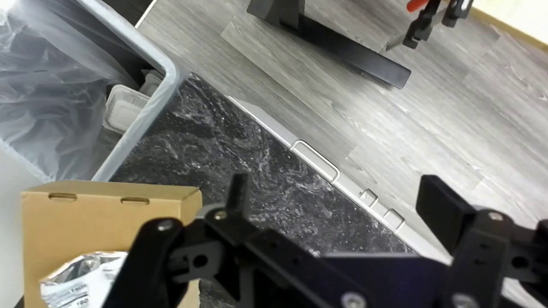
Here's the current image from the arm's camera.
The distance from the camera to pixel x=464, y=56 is 129.7 cm.
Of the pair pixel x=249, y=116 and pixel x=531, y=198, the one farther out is pixel x=531, y=198.
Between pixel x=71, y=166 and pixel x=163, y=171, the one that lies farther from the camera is pixel x=71, y=166.
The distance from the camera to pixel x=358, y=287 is 7.3 cm.
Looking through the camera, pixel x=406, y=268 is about 9.1 cm away.
